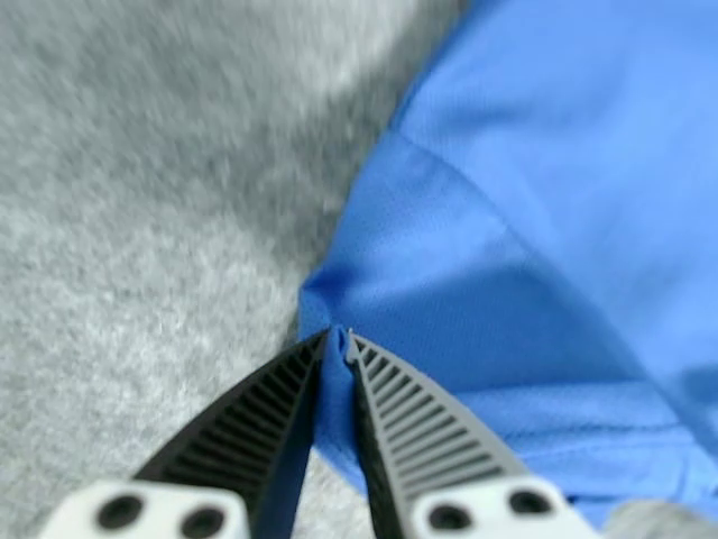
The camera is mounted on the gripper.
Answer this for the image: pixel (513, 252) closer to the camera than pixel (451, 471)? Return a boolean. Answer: False
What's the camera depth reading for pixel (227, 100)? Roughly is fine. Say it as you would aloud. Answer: Fifteen centimetres
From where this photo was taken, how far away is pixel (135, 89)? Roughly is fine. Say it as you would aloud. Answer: Fifteen centimetres
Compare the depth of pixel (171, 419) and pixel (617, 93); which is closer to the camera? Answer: Pixel (617, 93)
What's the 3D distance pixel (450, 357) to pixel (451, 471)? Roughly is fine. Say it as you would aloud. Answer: Seven centimetres
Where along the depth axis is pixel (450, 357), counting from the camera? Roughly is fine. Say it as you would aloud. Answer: Fifteen centimetres
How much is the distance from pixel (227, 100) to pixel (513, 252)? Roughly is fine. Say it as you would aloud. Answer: Nine centimetres
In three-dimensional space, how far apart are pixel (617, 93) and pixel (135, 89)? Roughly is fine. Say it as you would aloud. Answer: Fourteen centimetres
